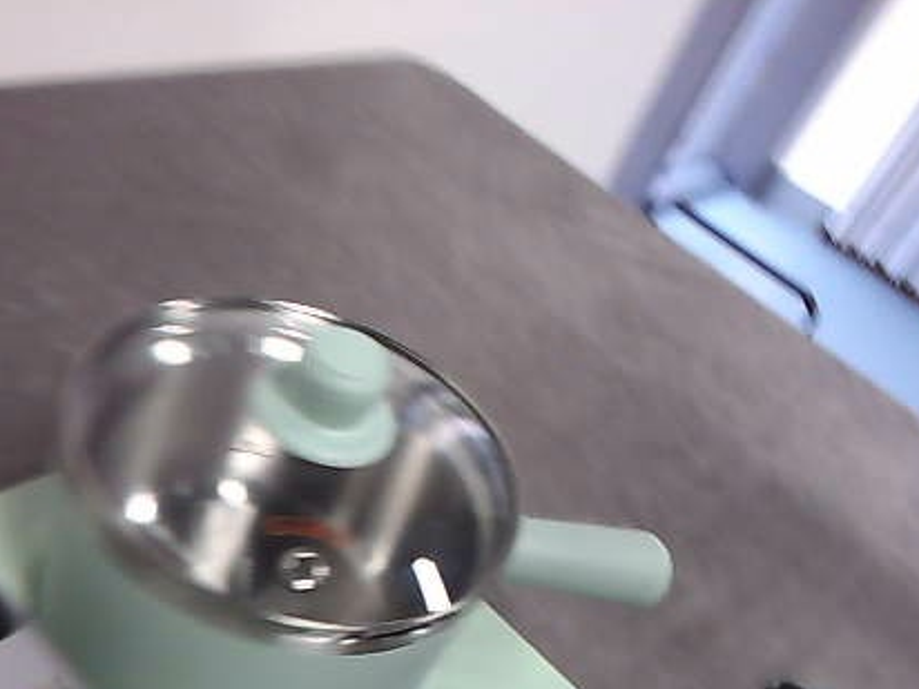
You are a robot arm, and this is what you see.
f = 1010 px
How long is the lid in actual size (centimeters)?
15.4 cm

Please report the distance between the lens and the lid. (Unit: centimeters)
32.1 cm

